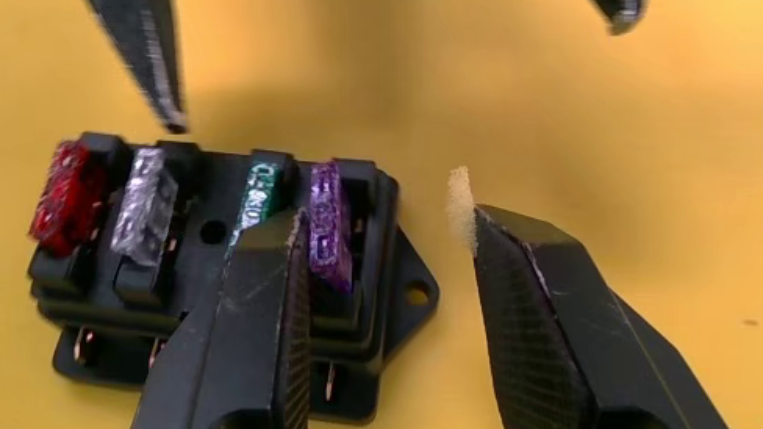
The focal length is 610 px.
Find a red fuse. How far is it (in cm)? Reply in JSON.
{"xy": [66, 212], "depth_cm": 11.7}
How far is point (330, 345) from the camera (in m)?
0.114
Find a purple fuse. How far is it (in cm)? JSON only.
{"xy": [330, 262], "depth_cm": 10.6}
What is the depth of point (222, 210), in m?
0.125
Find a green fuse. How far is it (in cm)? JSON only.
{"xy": [261, 194], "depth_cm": 11.8}
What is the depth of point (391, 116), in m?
0.146
